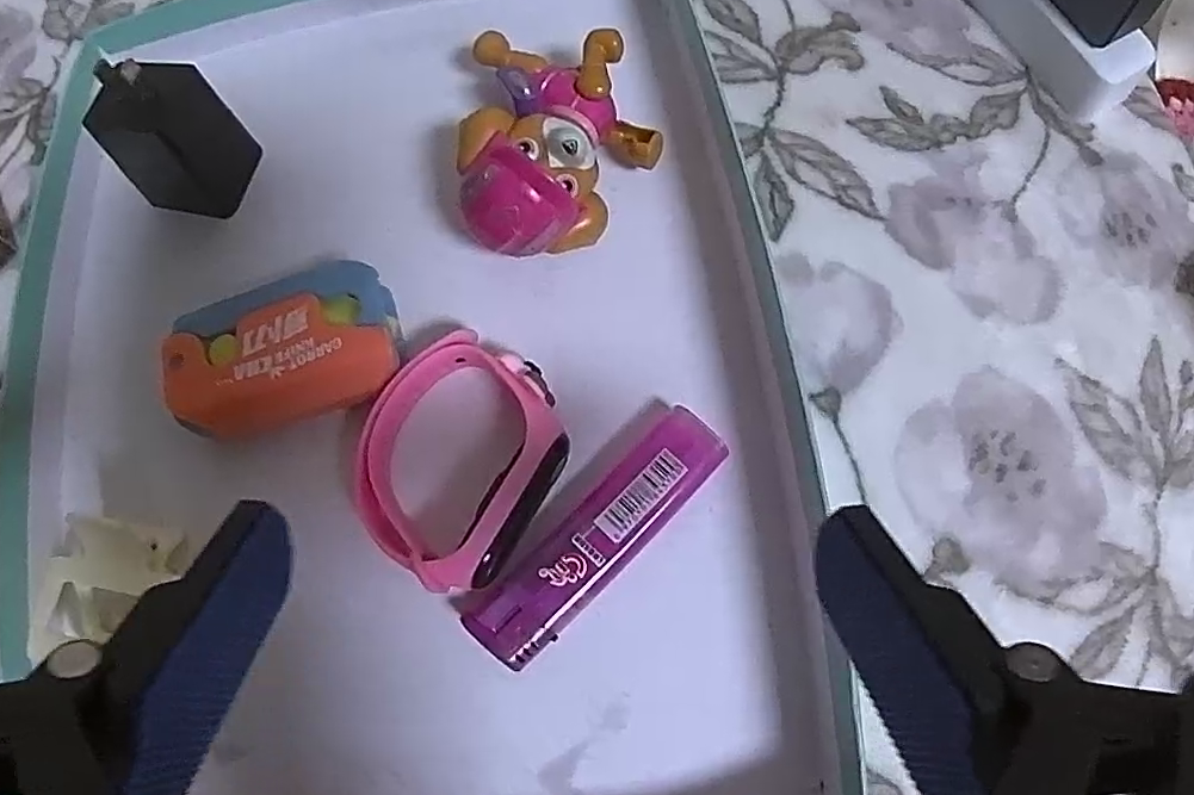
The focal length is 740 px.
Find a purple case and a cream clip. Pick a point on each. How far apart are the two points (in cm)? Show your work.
Purple case: pixel (593, 544), depth ≈ 17.5 cm
Cream clip: pixel (104, 567), depth ≈ 16.7 cm
Offset across the image ≈ 13.4 cm
Depth offset = 17.5 - 16.7 = 0.8 cm
Total distance = √(offset across the image² + depth offset²) = √(13.4² + 0.8²) = 13.4 cm
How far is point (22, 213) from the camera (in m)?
0.248
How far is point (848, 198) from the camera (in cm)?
22.3
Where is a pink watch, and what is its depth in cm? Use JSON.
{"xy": [462, 460], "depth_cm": 19.6}
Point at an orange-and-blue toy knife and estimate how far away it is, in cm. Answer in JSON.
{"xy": [283, 353], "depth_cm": 18.8}
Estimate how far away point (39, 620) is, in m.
0.157
